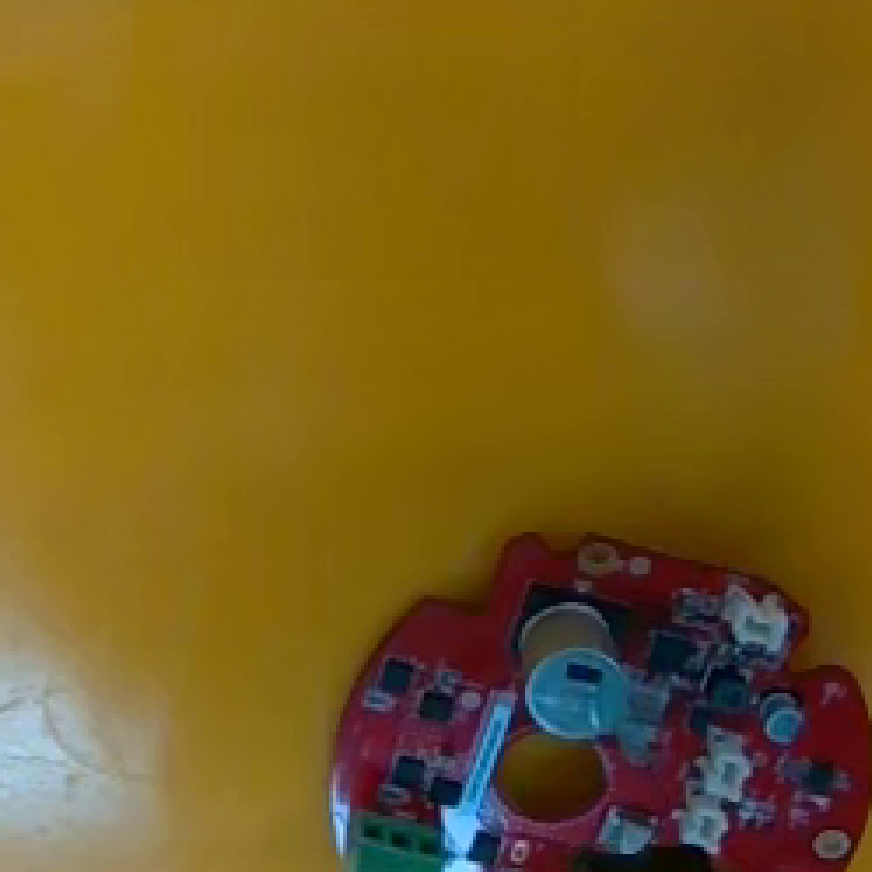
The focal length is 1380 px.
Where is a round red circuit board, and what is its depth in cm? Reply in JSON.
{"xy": [460, 782], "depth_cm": 23.3}
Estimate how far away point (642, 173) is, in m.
0.21
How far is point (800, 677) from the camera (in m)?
0.23
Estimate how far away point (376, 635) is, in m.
0.23
